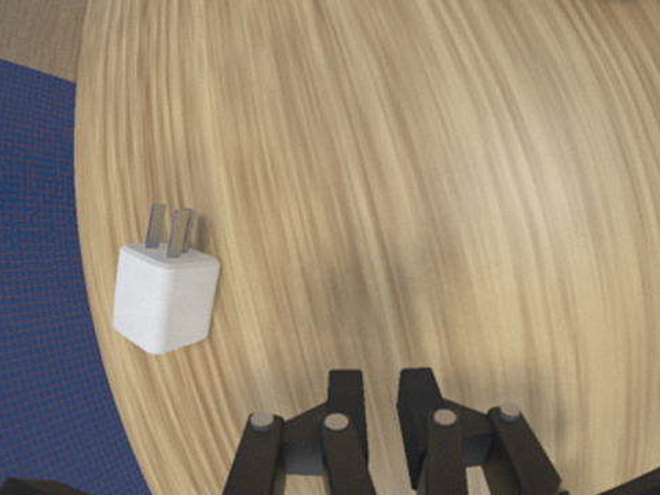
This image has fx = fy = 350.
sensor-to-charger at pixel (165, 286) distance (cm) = 11
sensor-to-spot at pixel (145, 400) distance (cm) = 16
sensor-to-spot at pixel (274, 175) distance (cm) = 13
